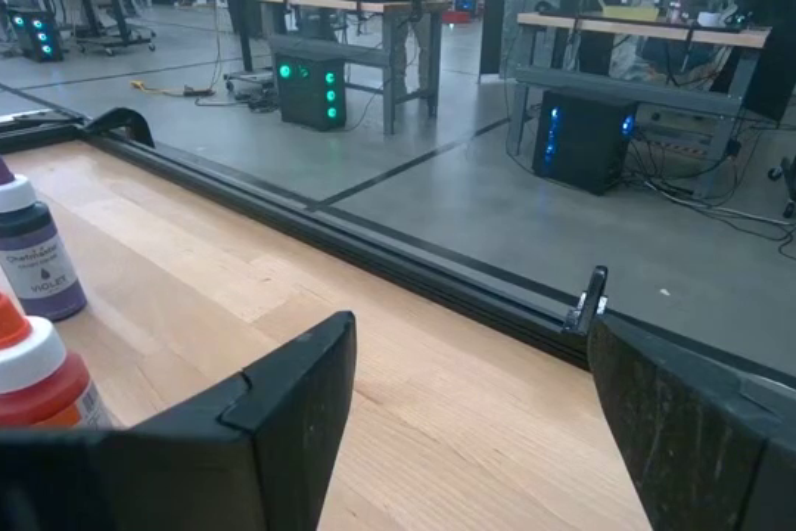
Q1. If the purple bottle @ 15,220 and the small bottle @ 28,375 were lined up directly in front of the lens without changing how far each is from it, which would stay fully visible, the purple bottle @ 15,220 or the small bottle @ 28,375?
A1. the small bottle

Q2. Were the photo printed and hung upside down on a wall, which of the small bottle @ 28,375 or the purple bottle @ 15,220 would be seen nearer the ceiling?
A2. the small bottle

